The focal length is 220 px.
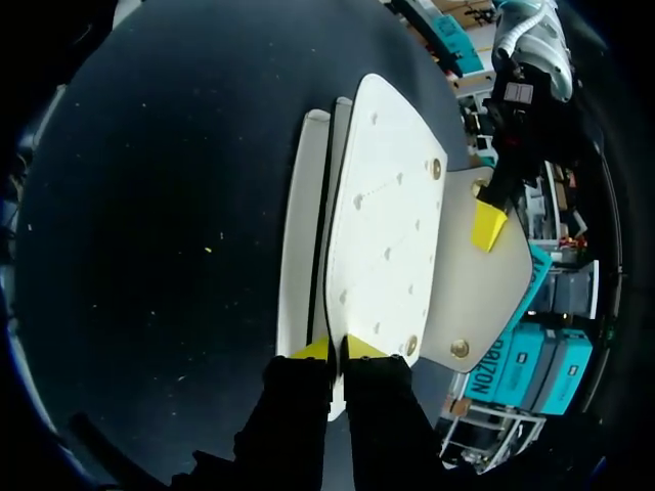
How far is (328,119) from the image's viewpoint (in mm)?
147

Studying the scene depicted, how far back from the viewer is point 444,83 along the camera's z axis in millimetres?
416

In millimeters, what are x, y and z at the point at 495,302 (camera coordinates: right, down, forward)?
(129, 39, 141)

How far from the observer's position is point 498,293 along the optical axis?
140 millimetres

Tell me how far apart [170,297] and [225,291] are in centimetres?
3.2

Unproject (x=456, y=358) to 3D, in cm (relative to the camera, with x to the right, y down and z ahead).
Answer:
(10.8, 9.6, 16.1)

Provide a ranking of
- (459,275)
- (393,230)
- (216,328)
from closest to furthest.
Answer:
(216,328) → (393,230) → (459,275)

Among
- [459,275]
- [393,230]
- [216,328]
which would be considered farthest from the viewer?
[459,275]

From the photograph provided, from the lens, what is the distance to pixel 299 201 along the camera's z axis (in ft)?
0.445

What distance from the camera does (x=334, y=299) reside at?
0.103m

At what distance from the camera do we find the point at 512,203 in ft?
0.429

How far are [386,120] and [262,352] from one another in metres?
0.160

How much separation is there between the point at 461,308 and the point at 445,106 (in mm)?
470

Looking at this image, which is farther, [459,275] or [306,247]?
[459,275]

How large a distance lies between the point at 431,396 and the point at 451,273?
33.0 cm

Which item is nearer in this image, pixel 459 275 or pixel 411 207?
pixel 411 207

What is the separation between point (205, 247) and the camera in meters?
0.098

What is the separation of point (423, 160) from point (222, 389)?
0.207m

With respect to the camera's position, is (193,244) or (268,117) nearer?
(193,244)

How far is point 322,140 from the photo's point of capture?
0.145m

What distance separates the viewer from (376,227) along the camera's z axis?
11.6 cm

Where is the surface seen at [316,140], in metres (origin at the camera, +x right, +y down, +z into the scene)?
(-0.016, -0.082, 0.141)

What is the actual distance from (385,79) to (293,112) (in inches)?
6.88
